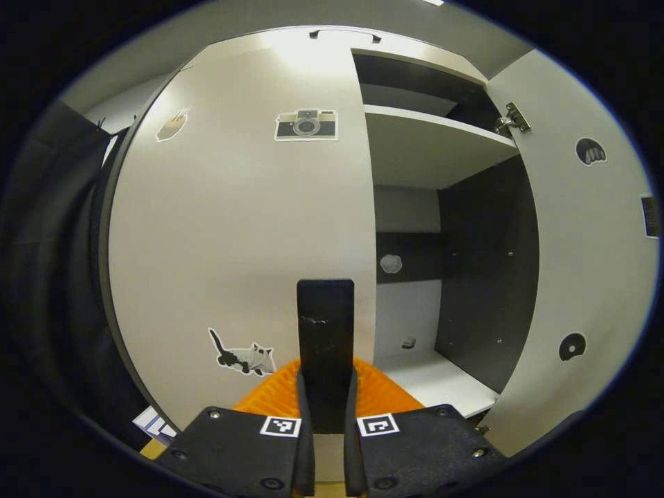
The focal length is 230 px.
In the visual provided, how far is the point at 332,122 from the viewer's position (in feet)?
0.553

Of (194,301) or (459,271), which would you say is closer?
(194,301)

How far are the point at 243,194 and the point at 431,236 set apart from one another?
0.447 meters

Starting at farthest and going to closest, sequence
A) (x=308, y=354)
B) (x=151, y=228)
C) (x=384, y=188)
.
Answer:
1. (x=384, y=188)
2. (x=151, y=228)
3. (x=308, y=354)

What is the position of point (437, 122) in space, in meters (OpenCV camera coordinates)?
(0.125, -0.168, 0.198)

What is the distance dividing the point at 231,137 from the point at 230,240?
0.105 meters

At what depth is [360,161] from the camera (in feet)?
0.551

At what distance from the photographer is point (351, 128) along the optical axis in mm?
170

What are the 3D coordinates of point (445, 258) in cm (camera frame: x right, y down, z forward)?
(26.3, 2.4, 46.4)

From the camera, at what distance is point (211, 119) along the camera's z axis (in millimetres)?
157

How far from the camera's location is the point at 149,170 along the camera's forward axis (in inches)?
5.83

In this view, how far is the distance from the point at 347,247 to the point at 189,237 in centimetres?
12.7

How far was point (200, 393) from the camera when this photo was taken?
0.482 feet

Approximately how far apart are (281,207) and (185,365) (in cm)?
19.0

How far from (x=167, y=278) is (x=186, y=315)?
40 millimetres

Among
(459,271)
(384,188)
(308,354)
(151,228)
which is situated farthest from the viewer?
(384,188)

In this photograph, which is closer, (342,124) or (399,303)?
(342,124)

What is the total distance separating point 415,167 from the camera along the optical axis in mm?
348

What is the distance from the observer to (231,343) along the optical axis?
0.499 ft

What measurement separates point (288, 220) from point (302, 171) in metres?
0.047

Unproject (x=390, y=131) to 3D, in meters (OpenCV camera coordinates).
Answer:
(0.073, -0.165, 0.231)

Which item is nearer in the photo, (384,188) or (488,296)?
(488,296)

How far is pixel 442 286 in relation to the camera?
47.6cm
